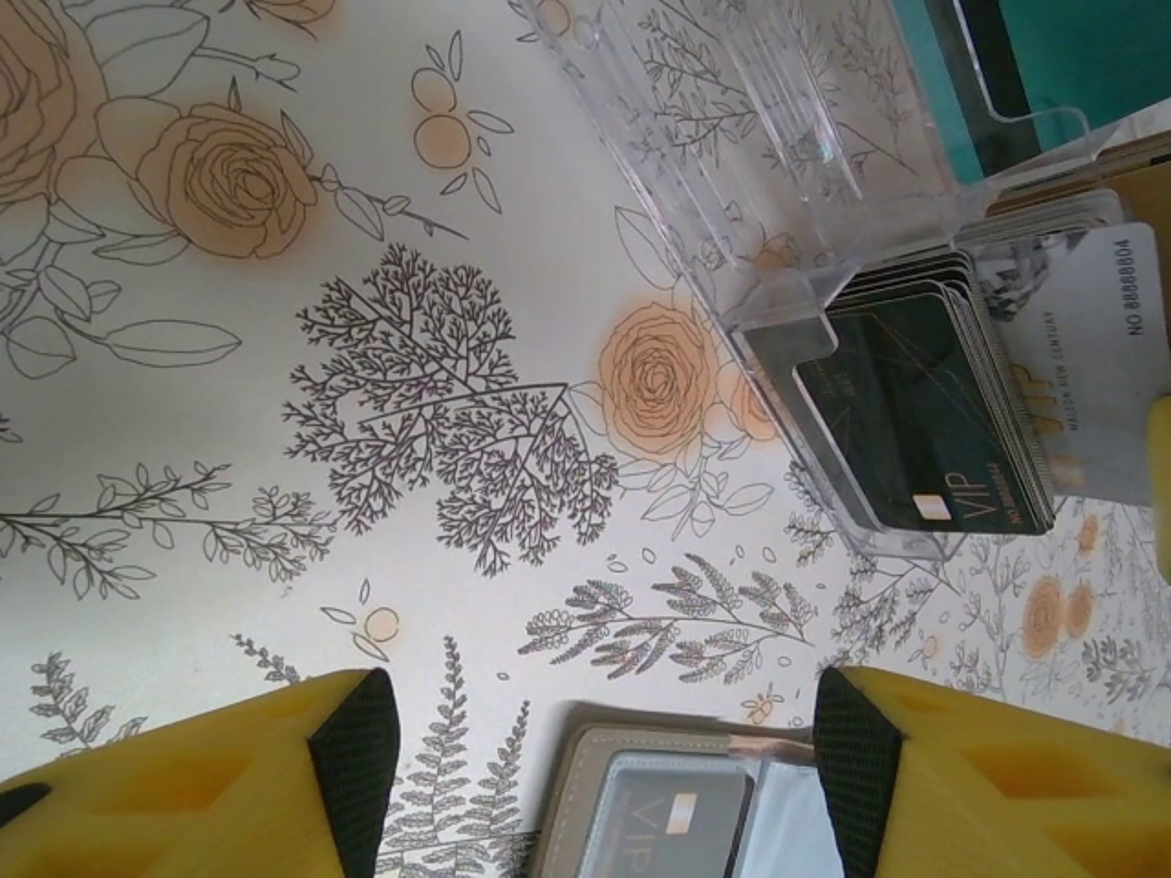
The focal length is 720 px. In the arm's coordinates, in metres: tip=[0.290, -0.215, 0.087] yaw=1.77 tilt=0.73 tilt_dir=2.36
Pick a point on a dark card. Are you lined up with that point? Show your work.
Dark card: at (679, 818)
Going straight down, the gripper lands at: (401, 584)
Offset right in the image: about 0.073 m
Offset up in the image: about -0.077 m
Image right, in the arm's axes = (cos(yaw), sin(yaw)) = (cos(1.77), sin(1.77)) = (-0.198, 0.980)
Image up, in the arm's axes = (-sin(yaw), cos(yaw)) = (-0.980, -0.198)
Move = offset right * image right + offset up * image up = 0.073 * (-0.198, 0.980) + (-0.077) * (-0.980, -0.198) = (0.061, 0.087) m
New position = tip + move = (0.290, -0.215) + (0.061, 0.087) = (0.351, -0.128) m
Distance to move = sqrt(0.061^2 + 0.087^2) = 0.106 m
Lined up (within 0.02 m)? 0.106 >= 0.02, so no
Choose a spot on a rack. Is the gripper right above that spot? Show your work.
Rack: at (804, 165)
Going straight down, the gripper lands at: (401, 584)
Offset right in the image: about 0.126 m
Offset up in the image: about 0.106 m
Image right, in the arm's axes = (cos(yaw), sin(yaw)) = (cos(1.77), sin(1.77)) = (-0.198, 0.980)
Image up, in the arm's axes = (-sin(yaw), cos(yaw)) = (-0.980, -0.198)
Move = offset right * image right + offset up * image up = 0.126 * (-0.198, 0.980) + 0.106 * (-0.980, -0.198) = (-0.129, 0.102) m
New position = tip + move = (0.290, -0.215) + (-0.129, 0.102) = (0.161, -0.113) m
Distance to move = sqrt((-0.129)^2 + 0.102^2) = 0.164 m
Lined up (within 0.02 m)? 0.164 >= 0.02, so no
